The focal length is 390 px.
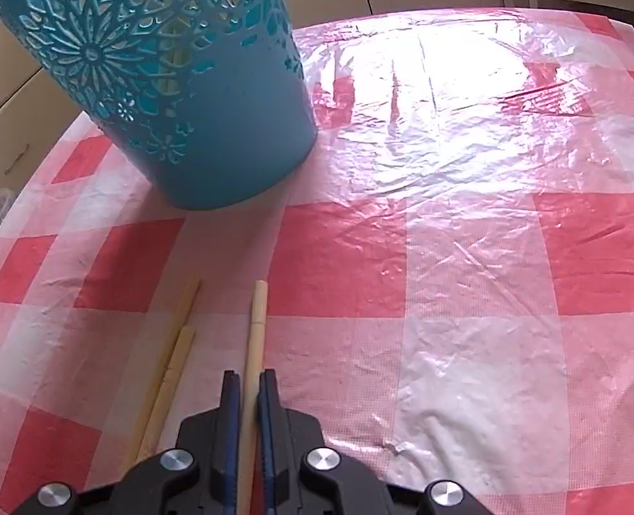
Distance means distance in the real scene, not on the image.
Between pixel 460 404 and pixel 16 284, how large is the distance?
0.853ft

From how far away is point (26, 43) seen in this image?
0.11m

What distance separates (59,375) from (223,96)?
0.480 feet

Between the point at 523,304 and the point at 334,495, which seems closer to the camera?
the point at 334,495

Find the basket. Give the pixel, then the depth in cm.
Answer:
(187,85), 13.4 cm

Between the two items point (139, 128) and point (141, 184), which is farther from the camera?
point (141, 184)

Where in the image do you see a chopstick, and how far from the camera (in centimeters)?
(256,314), 14.4 centimeters

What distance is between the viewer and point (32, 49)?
114 millimetres

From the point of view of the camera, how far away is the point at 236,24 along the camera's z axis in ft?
0.42

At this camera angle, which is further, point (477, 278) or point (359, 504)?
point (477, 278)

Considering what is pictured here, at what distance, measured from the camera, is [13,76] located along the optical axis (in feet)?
3.08

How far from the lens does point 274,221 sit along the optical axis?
0.17m

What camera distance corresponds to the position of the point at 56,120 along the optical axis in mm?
1146

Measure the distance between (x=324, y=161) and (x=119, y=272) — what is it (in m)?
0.12

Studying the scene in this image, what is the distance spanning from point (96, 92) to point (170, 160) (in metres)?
0.05

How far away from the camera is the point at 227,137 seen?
16.0 centimetres

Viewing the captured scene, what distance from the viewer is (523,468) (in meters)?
0.09

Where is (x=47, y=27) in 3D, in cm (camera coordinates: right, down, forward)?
(-9.2, -8.8, 10.0)

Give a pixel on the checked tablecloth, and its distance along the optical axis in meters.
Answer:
[506,308], 0.122 meters

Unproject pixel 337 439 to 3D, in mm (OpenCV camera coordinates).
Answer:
(8, 54, 110)
